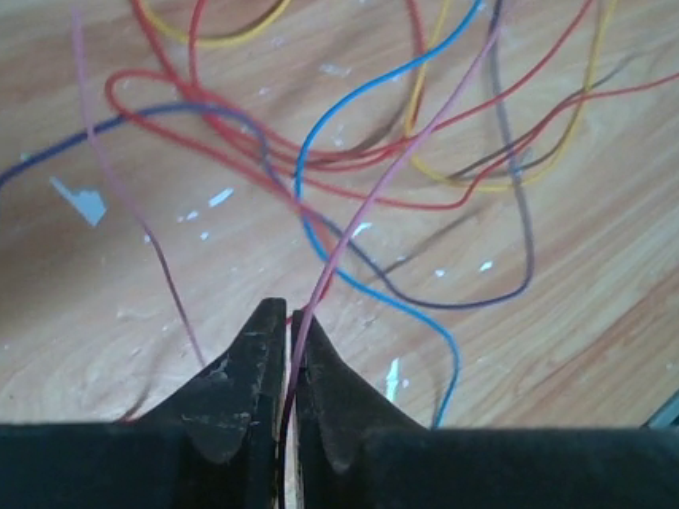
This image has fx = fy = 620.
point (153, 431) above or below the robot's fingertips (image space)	below
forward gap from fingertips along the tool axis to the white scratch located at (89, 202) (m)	0.04
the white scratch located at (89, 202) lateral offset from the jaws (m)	left by 0.06
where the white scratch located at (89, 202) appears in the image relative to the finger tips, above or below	above
